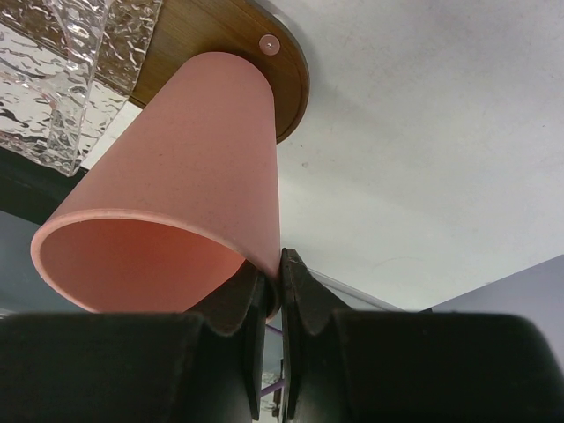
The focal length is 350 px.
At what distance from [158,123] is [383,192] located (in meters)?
0.225

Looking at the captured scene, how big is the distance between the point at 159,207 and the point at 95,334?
6.8 centimetres

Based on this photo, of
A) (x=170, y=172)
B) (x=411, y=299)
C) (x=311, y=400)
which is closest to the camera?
(x=311, y=400)

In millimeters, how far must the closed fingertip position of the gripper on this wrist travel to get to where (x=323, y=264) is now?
269

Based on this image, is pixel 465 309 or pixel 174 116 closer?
pixel 174 116

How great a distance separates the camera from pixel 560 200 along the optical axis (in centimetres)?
29.0

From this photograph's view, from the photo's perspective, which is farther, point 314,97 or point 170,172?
point 314,97

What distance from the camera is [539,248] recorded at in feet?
1.119

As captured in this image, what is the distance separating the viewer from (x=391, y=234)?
1.155ft

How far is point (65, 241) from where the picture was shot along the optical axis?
12.4cm

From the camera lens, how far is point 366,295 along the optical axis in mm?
453

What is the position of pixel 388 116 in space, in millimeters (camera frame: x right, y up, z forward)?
(78, 67, 250)

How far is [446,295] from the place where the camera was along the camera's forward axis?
1.406ft

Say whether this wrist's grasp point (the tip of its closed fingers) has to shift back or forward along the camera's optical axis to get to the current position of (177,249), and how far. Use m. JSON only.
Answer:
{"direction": "forward", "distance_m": 0.026}

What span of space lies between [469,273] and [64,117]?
404mm

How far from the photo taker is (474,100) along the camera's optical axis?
0.232 metres

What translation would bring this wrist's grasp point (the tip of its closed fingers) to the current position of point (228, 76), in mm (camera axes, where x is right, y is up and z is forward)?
(-22, 84, 19)

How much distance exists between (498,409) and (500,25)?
234 mm

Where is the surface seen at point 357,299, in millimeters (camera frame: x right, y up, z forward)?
(103, -118, 462)

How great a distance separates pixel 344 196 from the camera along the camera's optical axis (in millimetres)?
318

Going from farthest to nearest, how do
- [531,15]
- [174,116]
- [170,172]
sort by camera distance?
1. [531,15]
2. [174,116]
3. [170,172]

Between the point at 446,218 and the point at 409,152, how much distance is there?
0.299 feet

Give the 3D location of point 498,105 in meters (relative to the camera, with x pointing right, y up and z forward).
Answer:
(0.148, 0.071, 0.233)

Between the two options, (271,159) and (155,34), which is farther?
(155,34)

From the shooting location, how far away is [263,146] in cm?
15.0

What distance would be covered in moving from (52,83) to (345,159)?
0.207 metres

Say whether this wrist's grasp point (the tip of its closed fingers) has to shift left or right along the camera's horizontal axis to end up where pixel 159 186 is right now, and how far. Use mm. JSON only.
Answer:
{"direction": "left", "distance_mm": 33}
